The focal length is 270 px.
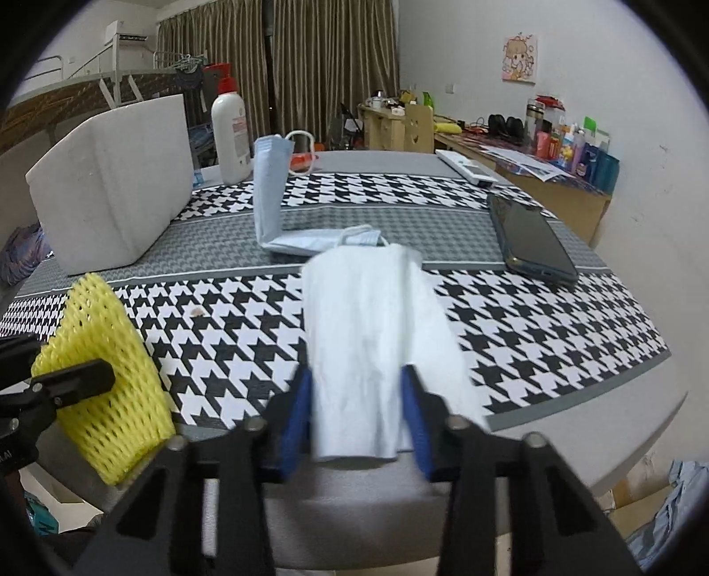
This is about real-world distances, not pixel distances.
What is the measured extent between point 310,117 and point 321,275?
12.485 feet

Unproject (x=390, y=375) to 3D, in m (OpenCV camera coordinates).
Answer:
(0.015, 0.031, 0.114)

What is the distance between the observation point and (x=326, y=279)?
14.7 centimetres

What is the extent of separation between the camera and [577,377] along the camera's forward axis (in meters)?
0.125

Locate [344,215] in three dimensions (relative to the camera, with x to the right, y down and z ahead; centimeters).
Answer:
(-1.0, -8.7, 26.4)

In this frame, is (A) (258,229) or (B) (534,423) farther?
(A) (258,229)

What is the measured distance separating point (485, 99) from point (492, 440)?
6.289ft

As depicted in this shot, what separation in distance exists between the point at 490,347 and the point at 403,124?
1803 millimetres

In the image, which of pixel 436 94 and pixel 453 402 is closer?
pixel 453 402

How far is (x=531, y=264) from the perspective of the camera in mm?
189

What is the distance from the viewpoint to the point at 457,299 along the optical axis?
17.6cm

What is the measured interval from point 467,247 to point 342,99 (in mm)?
3760

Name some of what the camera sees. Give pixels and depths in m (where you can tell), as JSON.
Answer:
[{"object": "white foam block", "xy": [115, 186]}, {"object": "white pump bottle", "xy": [231, 129], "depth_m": 0.302}, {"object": "white folded tissue pack", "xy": [377, 337], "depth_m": 0.125}, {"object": "light blue face mask", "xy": [275, 200], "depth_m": 0.197}, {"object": "dark phone", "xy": [532, 239], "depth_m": 0.219}, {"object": "white remote", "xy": [465, 166], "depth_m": 0.381}]

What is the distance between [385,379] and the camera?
0.113m

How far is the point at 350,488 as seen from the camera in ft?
0.307

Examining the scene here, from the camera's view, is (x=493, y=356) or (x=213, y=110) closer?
(x=493, y=356)

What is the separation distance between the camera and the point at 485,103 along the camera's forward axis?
1.221 meters

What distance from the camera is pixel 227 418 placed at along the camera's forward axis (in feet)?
0.373
